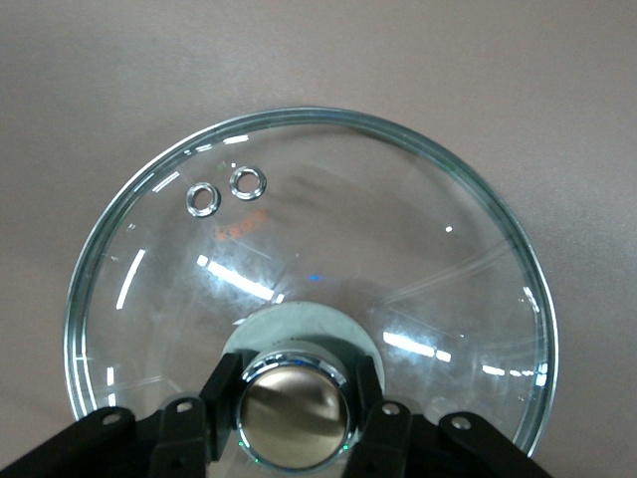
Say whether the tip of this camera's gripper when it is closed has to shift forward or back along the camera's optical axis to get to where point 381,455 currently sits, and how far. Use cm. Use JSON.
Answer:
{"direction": "back", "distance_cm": 7.6}

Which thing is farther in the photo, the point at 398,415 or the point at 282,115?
the point at 282,115

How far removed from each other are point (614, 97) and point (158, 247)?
9.78 inches

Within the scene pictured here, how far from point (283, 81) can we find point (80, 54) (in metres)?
0.12

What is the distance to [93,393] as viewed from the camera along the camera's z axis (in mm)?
202

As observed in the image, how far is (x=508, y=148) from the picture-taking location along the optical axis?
0.20 m

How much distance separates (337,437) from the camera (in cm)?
12.9

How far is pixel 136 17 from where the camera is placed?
0.20 meters

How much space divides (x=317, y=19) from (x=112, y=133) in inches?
5.14

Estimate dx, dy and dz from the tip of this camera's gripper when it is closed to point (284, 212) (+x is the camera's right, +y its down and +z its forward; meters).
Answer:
(-0.009, -0.078, 0.040)

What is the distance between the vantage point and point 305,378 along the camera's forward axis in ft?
0.42

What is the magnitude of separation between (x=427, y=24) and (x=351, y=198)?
95mm

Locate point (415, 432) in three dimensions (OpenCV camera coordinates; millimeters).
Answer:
(27, 55, 112)

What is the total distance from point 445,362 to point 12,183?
0.28 meters

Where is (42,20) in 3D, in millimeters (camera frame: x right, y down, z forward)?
(-152, -121, 209)

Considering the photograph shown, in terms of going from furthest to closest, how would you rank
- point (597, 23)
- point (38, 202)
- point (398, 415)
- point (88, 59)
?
point (38, 202) > point (88, 59) > point (597, 23) > point (398, 415)

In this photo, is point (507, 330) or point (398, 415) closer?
point (398, 415)

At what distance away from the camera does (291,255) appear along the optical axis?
0.682 feet

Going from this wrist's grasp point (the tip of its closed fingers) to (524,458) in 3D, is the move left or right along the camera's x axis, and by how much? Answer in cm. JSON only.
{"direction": "right", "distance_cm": 6.0}

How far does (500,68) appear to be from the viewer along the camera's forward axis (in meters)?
0.19

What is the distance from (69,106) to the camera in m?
0.22

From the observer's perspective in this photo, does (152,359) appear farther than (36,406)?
No

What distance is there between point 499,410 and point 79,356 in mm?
226

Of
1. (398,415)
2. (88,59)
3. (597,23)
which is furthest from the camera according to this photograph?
(88,59)

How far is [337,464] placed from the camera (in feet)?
0.71

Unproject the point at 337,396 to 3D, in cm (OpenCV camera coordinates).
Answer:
(0.5, 5.2, 12.9)

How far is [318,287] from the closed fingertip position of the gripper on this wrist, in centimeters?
5.9
